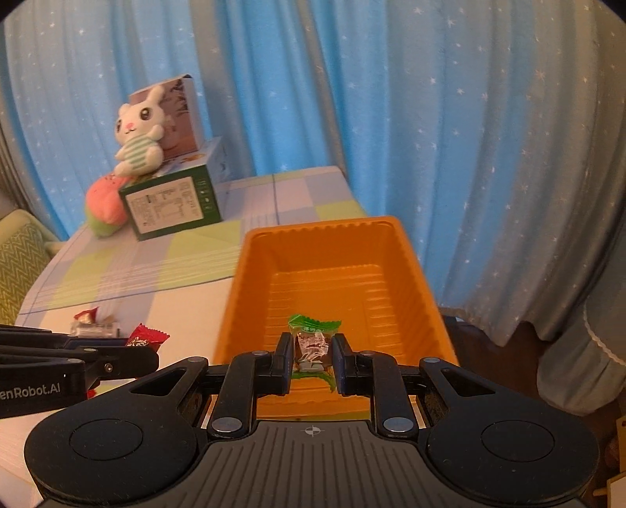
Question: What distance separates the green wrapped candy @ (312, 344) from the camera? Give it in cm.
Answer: 13.9 centimetres

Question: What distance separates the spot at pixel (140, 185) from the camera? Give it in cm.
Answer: 49.5 centimetres

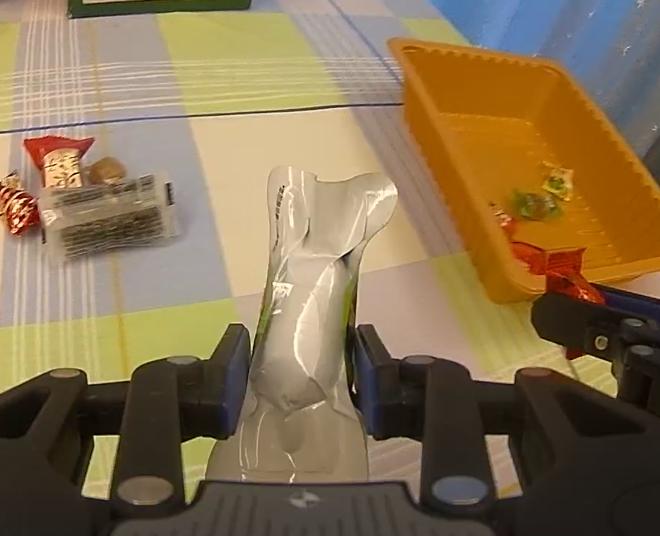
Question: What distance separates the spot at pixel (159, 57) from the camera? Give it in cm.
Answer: 46.0 centimetres

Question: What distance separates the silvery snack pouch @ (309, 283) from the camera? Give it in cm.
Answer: 15.2 centimetres

